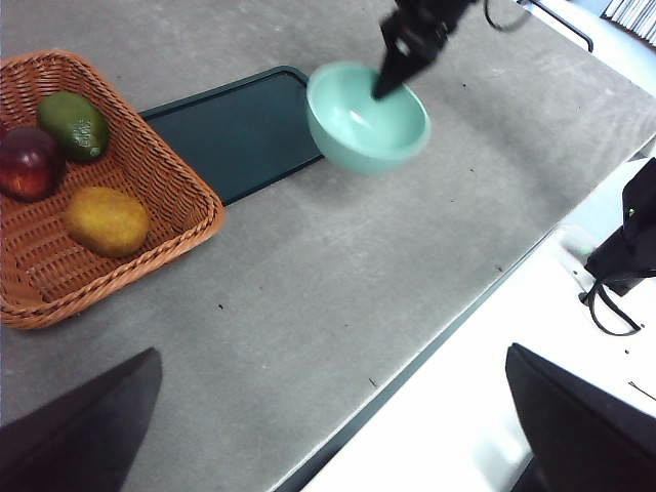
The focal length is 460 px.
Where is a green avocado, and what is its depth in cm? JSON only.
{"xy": [74, 126], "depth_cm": 44.8}
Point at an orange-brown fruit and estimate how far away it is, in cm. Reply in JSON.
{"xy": [105, 219], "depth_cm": 40.1}
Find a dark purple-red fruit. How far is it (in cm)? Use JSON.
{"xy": [26, 161], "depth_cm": 41.0}
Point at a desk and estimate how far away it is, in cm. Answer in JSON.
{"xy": [338, 296], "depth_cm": 47.4}
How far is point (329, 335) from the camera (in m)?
0.447
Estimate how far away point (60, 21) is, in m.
0.623
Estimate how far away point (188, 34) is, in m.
0.669
